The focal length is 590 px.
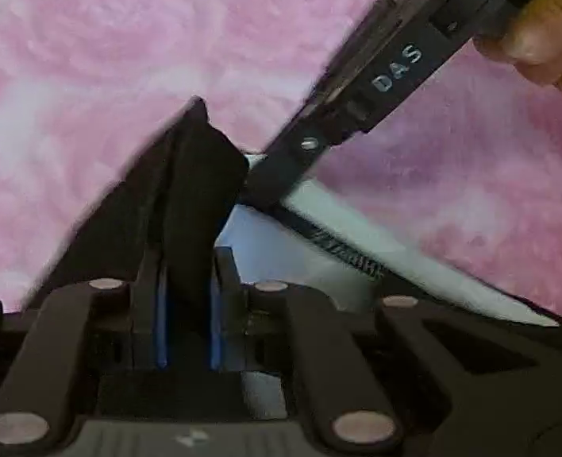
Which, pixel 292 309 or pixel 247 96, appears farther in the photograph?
pixel 247 96

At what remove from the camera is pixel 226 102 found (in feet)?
1.07

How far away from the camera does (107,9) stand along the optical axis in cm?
35.9

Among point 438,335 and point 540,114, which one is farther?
point 540,114

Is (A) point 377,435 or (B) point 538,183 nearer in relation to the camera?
(A) point 377,435

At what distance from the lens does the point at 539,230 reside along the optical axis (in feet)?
0.96

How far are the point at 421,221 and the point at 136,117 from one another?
16.4 centimetres

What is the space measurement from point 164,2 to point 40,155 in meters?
0.13

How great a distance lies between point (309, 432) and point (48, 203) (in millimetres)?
263

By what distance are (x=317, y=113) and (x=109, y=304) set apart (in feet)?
0.47

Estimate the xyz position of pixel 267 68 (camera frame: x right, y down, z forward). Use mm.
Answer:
(-7, -92, 338)

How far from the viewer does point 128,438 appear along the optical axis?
65mm

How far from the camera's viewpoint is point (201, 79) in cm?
33.5

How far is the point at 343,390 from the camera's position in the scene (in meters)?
0.07

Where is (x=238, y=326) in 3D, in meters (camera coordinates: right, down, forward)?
(-0.007, 0.018, 0.107)

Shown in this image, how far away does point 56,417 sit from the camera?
6.5cm

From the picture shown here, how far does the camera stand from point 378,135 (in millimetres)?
318

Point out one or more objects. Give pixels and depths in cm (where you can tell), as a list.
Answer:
- bed (12, 21): 35.2 cm
- black garment (194, 188)
